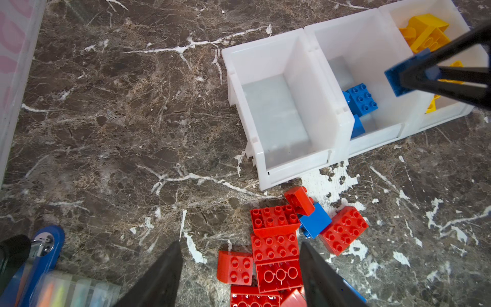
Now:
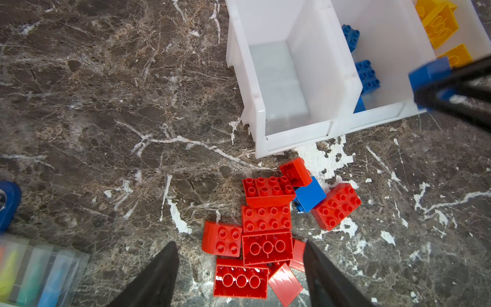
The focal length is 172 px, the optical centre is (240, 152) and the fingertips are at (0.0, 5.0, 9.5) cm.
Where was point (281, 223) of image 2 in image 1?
[289, 251]
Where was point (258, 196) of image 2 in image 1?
[265, 227]
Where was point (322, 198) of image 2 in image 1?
[327, 223]
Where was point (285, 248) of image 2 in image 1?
[297, 275]
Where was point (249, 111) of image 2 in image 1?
[251, 149]
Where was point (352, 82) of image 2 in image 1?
[344, 116]
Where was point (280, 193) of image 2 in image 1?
[285, 222]
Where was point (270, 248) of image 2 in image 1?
[283, 275]
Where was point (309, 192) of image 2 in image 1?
[313, 220]
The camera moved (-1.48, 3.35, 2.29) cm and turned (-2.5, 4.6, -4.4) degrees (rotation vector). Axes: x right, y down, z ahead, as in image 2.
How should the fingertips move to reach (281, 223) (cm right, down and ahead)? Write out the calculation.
In image 1: (289, 251)
Lens distortion: small, but non-square pixels can throw off triangulation
Depth by eye ≈ 21.9 cm
Right of the camera ≈ 5.3 cm
Down from the camera ≈ 8.5 cm
Offset = (right, down, depth) - fingertips = (5.3, 8.5, 21.9) - (0.0, 5.0, 9.5) = (5.3, 3.5, 12.4) cm
Between the fingers? no
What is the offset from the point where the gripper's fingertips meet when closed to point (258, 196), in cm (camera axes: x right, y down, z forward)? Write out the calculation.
In image 1: (265, 227)
Lens distortion: small, but non-square pixels can throw off triangulation
Depth by eye ≈ 20.9 cm
Right of the camera ≈ 2.3 cm
Down from the camera ≈ 4.9 cm
Offset = (right, down, depth) - fingertips = (2.3, 4.9, 20.9) - (0.0, 5.0, 9.5) = (2.3, -0.1, 11.4) cm
Between the fingers? no
